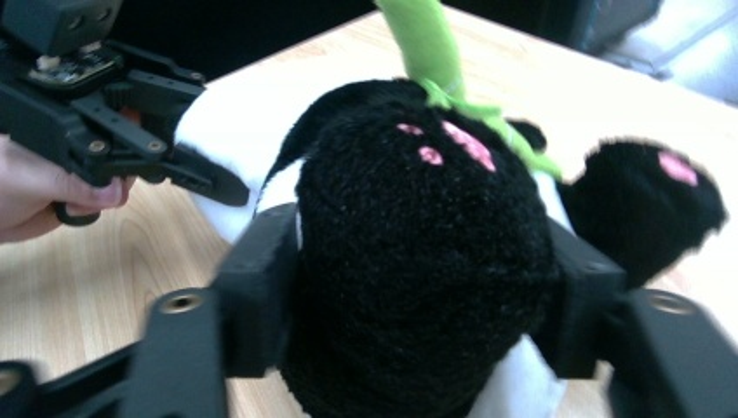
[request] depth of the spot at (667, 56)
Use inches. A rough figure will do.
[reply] About 57 in
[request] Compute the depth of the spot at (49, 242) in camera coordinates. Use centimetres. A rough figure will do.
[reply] About 32 cm
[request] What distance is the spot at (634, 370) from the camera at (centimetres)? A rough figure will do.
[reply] About 6 cm
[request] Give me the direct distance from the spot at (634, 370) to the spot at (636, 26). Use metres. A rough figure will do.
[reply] About 1.95 m
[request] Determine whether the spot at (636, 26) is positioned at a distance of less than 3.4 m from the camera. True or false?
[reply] True
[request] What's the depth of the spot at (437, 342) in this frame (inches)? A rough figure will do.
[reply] About 3 in
